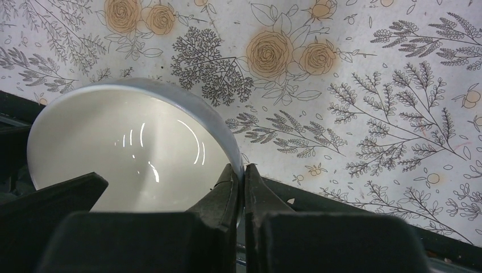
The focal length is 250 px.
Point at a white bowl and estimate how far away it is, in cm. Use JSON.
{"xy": [129, 129], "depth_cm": 15.8}
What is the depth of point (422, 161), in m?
0.202
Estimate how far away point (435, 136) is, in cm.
19.7
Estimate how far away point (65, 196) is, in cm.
11.1
